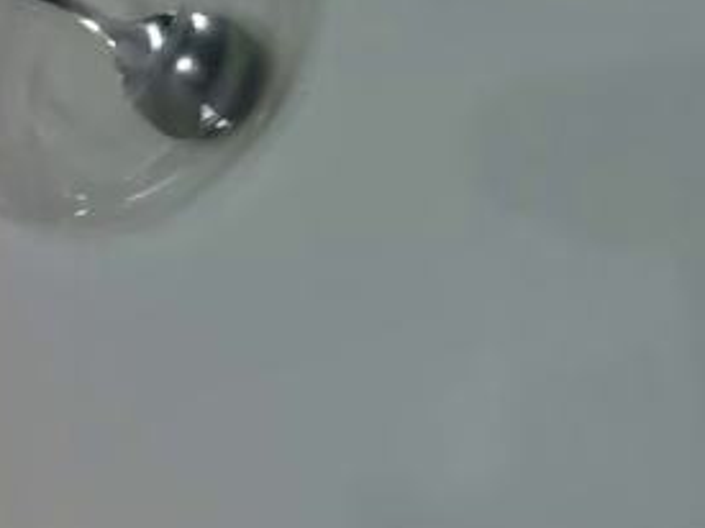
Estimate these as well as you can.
depth reading for the surface at <385, 162>	0.28 m
depth reading for the surface at <96, 190>	0.31 m
depth reading for the surface at <555, 354>	0.25 m
depth reading for the surface at <393, 155>	0.28 m
depth reading for the surface at <426, 495>	0.25 m
depth reading for the surface at <221, 296>	0.29 m
the surface at <183, 311> camera distance	0.29 m
the surface at <393, 155>–the surface at <221, 296> distance	0.04 m
